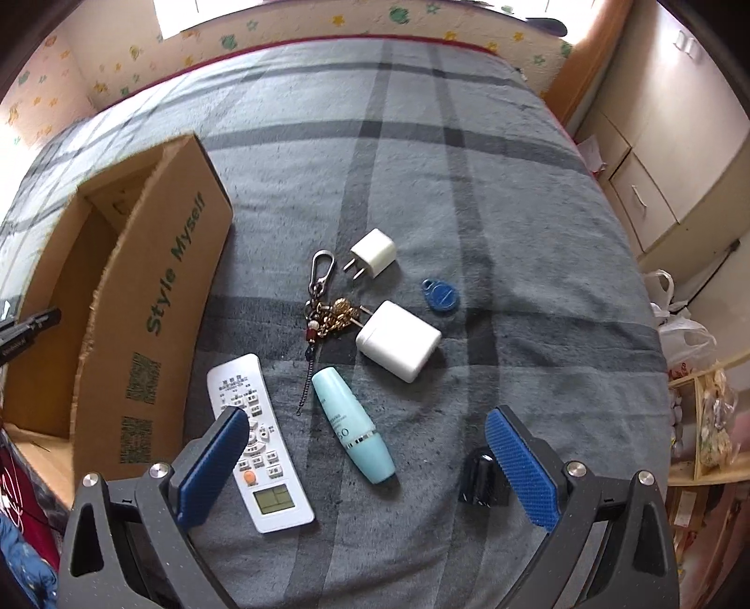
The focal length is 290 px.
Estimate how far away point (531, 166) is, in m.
0.308
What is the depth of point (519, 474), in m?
0.080
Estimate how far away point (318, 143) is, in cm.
32.4
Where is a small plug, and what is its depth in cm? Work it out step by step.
Pixel: (372, 250)
Edge pixels: (357, 268), (390, 239)
Size in the image = √((390 − 357)² + (268 − 239)²) = 44 px
Physical size ≈ 3.9 cm
Distance = focal length × physical size ÷ size in the image = 290 × 3.9 ÷ 44 = 25.7 cm
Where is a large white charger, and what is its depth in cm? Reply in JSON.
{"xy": [398, 340], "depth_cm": 20.4}
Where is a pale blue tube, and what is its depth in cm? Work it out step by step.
Pixel: (351, 423)
Edge pixels: (336, 435), (369, 416)
Size in the image = √((369 − 336)² + (435 − 416)²) = 38 px
Physical size ≈ 2.6 cm
Distance = focal length × physical size ÷ size in the image = 290 × 2.6 ÷ 38 = 19.8 cm
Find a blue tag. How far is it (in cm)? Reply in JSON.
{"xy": [441, 294], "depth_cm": 23.5}
